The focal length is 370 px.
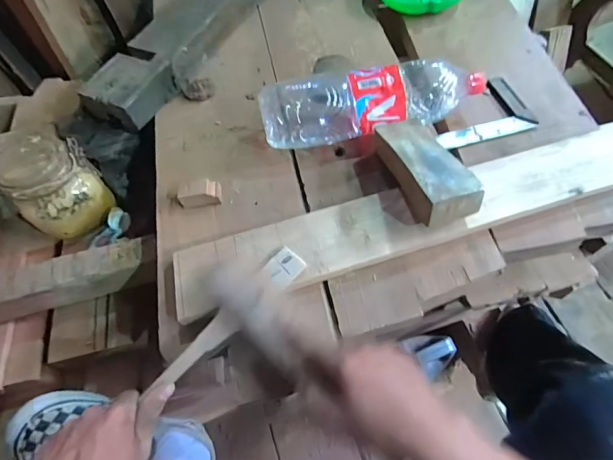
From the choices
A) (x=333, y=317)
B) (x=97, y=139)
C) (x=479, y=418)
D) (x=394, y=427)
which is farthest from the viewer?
(x=479, y=418)

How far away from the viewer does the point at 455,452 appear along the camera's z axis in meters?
0.27

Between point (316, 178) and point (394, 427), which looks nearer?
point (394, 427)

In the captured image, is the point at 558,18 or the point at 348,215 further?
the point at 558,18

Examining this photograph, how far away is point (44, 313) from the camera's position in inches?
22.65

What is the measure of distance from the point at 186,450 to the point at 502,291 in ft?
1.57

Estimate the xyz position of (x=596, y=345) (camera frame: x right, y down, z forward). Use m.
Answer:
(0.809, 0.322, 0.959)

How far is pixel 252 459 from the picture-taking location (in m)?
0.94

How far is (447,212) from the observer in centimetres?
39.9

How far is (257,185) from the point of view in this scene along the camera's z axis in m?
0.51

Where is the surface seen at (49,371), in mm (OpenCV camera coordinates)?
(-351, 196, 544)

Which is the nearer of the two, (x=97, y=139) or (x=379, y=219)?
(x=379, y=219)

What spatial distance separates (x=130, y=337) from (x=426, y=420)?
16.37 inches

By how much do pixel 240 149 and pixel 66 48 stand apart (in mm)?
570

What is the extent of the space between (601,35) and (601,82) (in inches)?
5.32

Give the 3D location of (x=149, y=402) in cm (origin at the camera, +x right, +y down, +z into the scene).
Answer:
(-14.1, 15.7, 35.1)

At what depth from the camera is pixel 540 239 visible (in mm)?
444

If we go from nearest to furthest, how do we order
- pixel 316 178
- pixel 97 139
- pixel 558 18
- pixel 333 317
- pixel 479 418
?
pixel 333 317 → pixel 316 178 → pixel 97 139 → pixel 479 418 → pixel 558 18

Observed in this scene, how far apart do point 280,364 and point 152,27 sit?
578mm

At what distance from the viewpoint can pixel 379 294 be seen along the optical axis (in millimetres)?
418

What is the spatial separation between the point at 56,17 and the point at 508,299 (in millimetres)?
1001

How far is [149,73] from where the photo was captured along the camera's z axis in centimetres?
57.0

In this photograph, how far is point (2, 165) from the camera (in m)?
0.52
